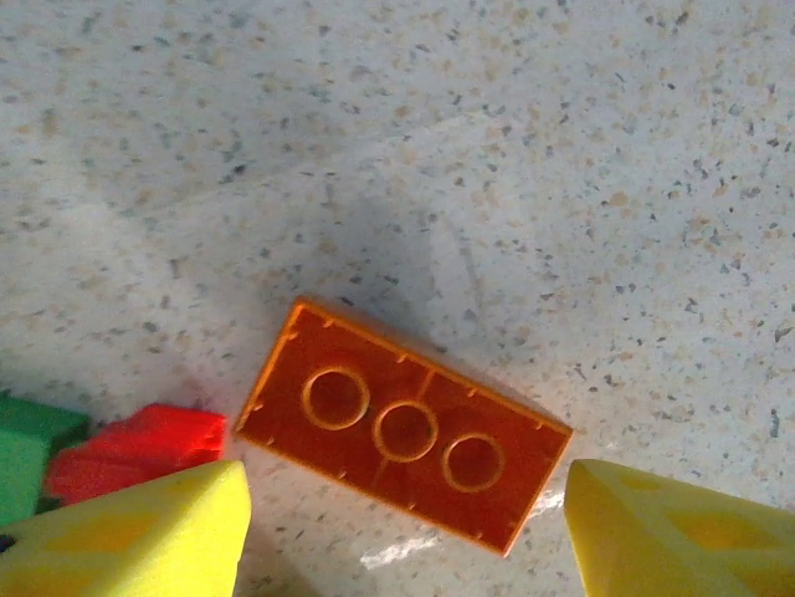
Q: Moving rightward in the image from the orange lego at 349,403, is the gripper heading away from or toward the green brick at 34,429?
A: away from
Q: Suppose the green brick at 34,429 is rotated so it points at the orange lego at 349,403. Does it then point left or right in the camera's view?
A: right
